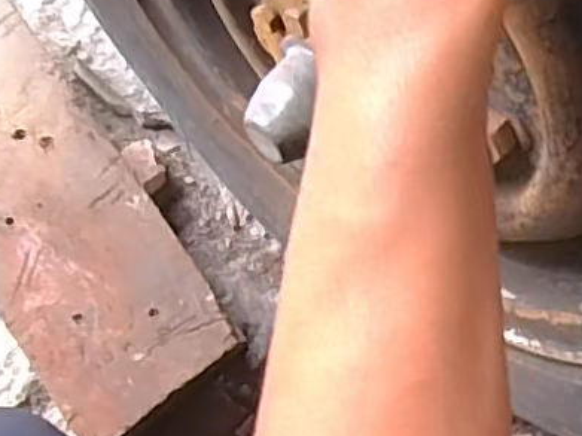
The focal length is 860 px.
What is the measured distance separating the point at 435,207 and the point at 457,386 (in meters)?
0.049

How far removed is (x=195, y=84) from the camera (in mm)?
669

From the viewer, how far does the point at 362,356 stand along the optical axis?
0.232 meters

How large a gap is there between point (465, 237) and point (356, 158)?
0.122 feet

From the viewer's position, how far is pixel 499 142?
44.3cm

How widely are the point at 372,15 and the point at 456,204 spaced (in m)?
0.054

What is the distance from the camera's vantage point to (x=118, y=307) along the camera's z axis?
2.205 ft

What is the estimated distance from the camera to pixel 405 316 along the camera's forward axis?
232mm

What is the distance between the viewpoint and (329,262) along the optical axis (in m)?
0.238

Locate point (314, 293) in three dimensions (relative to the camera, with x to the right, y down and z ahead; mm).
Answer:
(6, 22, 240)

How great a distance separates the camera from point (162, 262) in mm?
682

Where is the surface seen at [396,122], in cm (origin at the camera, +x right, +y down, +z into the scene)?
(2.6, -2.3, 22.6)

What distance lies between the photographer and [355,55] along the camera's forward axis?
0.237 metres

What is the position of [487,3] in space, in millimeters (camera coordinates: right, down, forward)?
(49, -53, 228)

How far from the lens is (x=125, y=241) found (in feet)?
2.259

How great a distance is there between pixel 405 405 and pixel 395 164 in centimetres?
6.4

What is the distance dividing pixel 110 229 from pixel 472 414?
496 mm
